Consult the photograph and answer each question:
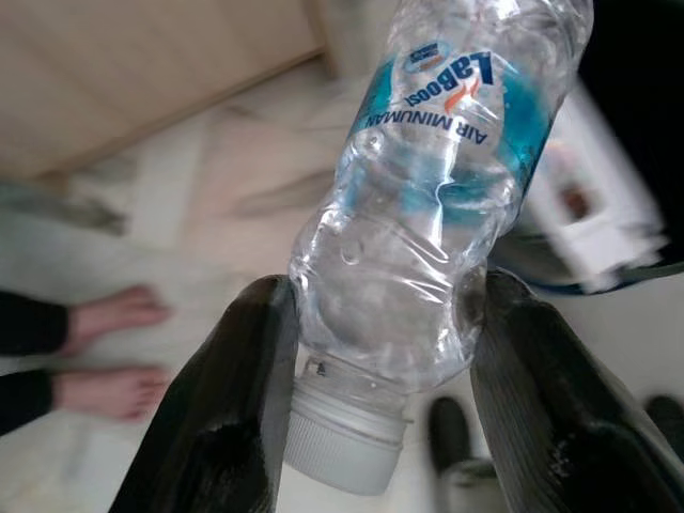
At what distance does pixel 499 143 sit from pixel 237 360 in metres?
0.07

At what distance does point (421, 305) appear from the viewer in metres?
0.09

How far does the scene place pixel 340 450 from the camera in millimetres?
88

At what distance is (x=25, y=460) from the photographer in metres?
0.80

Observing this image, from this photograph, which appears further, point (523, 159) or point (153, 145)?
point (153, 145)

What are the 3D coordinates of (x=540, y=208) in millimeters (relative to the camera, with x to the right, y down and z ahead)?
(173, -37, 380)

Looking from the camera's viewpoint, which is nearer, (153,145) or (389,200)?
(389,200)

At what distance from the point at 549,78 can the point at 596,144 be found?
0.36 meters

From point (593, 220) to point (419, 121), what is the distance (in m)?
0.35

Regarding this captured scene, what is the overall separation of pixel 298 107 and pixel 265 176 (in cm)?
14.6

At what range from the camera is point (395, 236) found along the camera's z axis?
91 millimetres

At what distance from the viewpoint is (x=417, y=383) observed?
9.0cm

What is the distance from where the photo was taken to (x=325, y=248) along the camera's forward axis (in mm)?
98

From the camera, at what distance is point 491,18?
0.327 ft

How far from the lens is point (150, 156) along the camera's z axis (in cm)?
84.1

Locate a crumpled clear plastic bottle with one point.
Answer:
(438,204)

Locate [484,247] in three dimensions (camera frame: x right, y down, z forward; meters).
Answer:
(0.030, -0.001, 0.093)
